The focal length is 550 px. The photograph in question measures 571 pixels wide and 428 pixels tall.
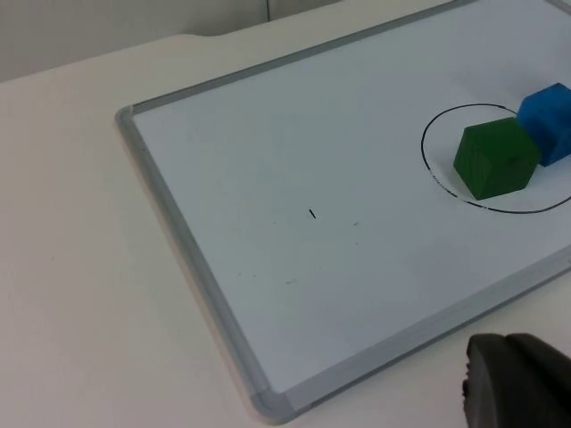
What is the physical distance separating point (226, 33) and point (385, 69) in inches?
9.84

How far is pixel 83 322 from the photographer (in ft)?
1.449

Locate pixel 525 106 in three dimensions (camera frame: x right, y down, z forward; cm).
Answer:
(22.1, -10.9, 51.5)

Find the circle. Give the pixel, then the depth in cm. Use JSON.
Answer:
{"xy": [471, 201], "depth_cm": 51.2}

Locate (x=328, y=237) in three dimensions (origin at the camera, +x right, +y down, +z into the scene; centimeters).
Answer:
(3.6, 1.2, 49.0)

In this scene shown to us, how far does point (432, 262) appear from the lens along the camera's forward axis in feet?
1.535

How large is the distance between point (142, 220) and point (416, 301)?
0.258 meters

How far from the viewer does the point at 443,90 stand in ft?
2.040

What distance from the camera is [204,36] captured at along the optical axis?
0.756m

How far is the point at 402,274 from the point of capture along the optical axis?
0.461 m

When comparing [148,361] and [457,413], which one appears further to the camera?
[148,361]

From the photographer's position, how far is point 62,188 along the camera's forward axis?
54.2cm

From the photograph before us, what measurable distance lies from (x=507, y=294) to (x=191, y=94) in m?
0.401

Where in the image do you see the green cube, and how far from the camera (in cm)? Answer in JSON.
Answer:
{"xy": [495, 160], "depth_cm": 47.9}

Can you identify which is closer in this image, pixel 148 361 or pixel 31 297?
pixel 148 361

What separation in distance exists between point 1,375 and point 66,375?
0.049 metres

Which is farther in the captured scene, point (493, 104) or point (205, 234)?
point (493, 104)

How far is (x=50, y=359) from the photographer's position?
1.381ft

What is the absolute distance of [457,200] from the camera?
1.685 ft

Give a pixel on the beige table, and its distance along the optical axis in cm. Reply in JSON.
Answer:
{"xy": [81, 294], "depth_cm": 45.9}
